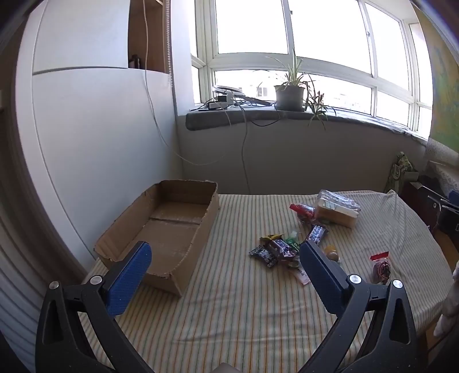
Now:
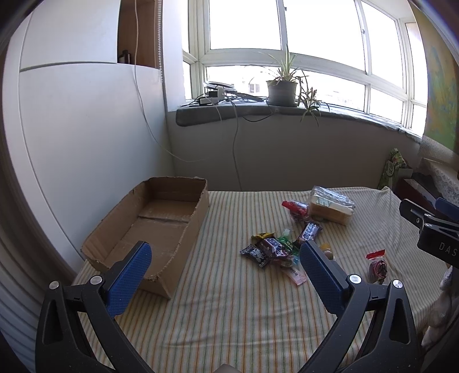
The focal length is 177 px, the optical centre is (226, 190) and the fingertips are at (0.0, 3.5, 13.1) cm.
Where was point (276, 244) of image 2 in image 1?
[284, 245]
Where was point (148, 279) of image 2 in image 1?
[161, 277]
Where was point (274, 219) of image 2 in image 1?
[282, 221]
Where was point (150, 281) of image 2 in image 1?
[163, 279]
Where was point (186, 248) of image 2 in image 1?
[197, 249]
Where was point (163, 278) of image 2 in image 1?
[176, 276]
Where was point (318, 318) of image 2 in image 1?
[323, 316]
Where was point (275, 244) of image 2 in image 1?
[282, 245]
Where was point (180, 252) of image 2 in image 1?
[192, 252]
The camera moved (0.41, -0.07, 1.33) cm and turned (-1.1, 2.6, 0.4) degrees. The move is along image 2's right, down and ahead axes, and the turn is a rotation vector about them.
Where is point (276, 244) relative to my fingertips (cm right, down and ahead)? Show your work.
Same point in image 1: (284, 245)
Lens distortion: small
With the camera's turn undone = (284, 245) rotated by (1.1, -2.6, -0.4) degrees = (275, 240)
Parallax in y = 240 - 244 = -4 px, too small to triangulate
Depth by eye ≈ 27.1 cm
Right of the camera ≈ 8.2 cm
Down from the camera ≈ 8.7 cm
From the fingertips = (right, down, depth) - fingertips = (8.2, 8.7, 27.1) - (0.0, 3.5, 13.1) = (8.2, 5.2, 14.0) cm
Would the fingertips close on that exact spot? no
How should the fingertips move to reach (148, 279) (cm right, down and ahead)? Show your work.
Same point in image 1: (161, 277)
Lens distortion: too large to triangulate
Depth by eye ≈ 17.9 cm
Right of the camera ≈ -9.4 cm
Down from the camera ≈ 10.7 cm
From the fingertips = (right, down, depth) - fingertips = (-9.4, 10.7, 17.9) - (0.0, 3.5, 13.1) = (-9.4, 7.2, 4.8) cm
Would the fingertips close on that exact spot? no
